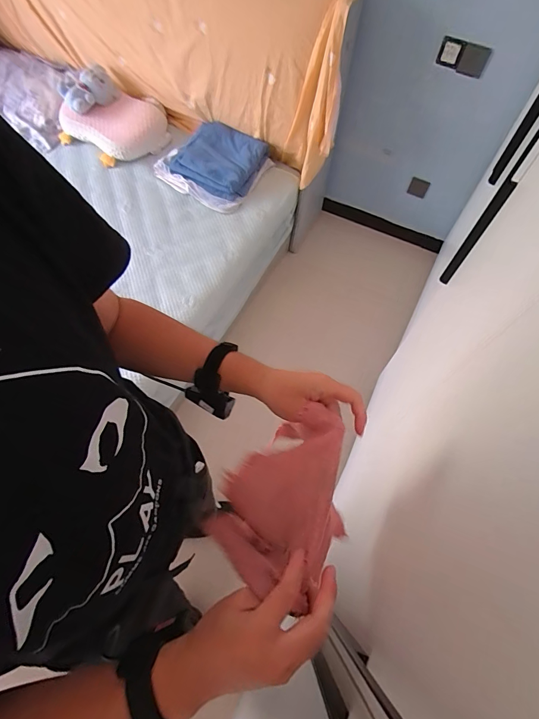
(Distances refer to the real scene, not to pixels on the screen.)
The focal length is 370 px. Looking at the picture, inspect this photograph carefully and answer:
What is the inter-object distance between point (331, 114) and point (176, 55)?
2.230 ft

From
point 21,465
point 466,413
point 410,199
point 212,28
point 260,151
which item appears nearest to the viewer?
point 21,465

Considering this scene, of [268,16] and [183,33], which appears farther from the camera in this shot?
[183,33]

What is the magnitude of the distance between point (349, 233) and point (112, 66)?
1357 millimetres

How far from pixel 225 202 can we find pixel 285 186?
0.302 m

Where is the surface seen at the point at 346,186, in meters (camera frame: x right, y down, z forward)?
(0.415, -0.932, 1.978)

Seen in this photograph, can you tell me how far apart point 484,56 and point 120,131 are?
1459 mm

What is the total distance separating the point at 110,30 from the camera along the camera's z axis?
1.509 metres

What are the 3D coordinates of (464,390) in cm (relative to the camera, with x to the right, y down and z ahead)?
(66.6, 10.7, 125.3)

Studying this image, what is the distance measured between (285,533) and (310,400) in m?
0.152

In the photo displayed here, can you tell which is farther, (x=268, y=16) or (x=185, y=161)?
(x=185, y=161)

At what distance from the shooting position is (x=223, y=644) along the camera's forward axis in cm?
30.4

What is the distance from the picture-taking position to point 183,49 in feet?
4.792

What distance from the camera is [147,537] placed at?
0.443 meters

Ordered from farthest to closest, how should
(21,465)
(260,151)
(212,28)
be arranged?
(260,151)
(212,28)
(21,465)

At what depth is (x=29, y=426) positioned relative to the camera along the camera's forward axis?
0.395 meters

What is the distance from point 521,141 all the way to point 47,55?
2.069m

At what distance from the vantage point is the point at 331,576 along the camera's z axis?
34.1 cm

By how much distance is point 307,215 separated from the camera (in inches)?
81.31

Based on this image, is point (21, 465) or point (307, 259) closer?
point (21, 465)

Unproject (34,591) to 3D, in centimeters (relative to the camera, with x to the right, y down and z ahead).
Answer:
(-19.4, 19.1, 30.2)

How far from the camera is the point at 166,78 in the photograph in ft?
5.125

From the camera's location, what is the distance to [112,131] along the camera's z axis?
164.8 centimetres
